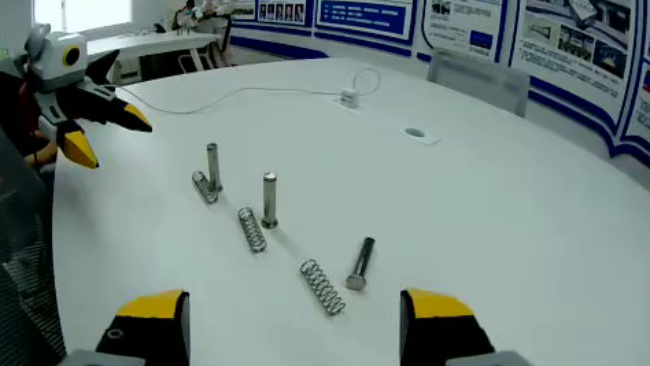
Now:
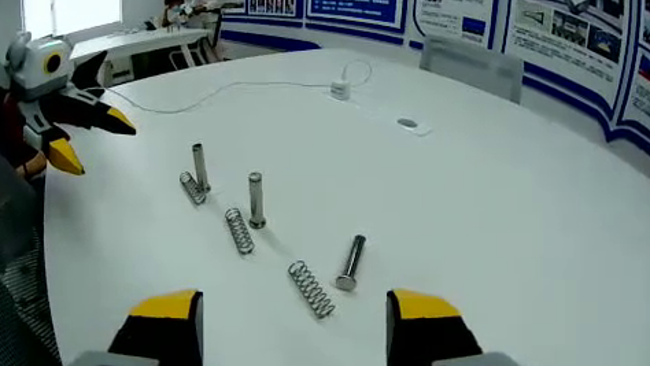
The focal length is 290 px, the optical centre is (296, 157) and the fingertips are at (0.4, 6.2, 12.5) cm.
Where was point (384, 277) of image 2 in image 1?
[392, 278]
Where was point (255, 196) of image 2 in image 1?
[269, 197]
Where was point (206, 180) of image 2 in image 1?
[218, 179]
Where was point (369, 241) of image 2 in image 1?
[377, 243]
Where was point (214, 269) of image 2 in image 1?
[224, 266]
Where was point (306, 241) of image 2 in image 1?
[317, 242]
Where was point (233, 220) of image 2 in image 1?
[246, 219]
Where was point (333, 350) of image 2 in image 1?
[342, 348]
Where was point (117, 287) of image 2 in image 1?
[125, 281]
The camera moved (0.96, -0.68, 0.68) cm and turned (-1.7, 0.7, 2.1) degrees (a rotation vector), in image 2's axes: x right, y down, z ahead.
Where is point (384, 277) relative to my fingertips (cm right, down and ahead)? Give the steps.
In image 1: (392, 278)
Lens distortion: too large to triangulate
Depth: about 22.8 cm
Right of the camera: about 7.7 cm
Down from the camera: about 10.5 cm
From the fingertips = (right, down, depth) - fingertips = (7.7, 10.5, 22.8) - (0.4, 6.2, 12.5) = (7.3, 4.3, 10.3) cm
Is that point where the fingertips would close? no
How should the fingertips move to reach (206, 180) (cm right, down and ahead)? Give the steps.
In image 1: (218, 179)
Lens distortion: small
Without the rotation = (218, 179) rotated by (1.7, -0.7, -2.1) degrees = (215, 173)
Shift in x = 215 - 206 = 9 px, too small to triangulate
Depth: about 32.0 cm
Right of the camera: about -10.3 cm
Down from the camera: about 2.6 cm
From the fingertips = (right, down, depth) - fingertips = (-10.3, 2.6, 32.0) - (0.4, 6.2, 12.5) = (-10.7, -3.6, 19.5) cm
Is that point where the fingertips would close? no
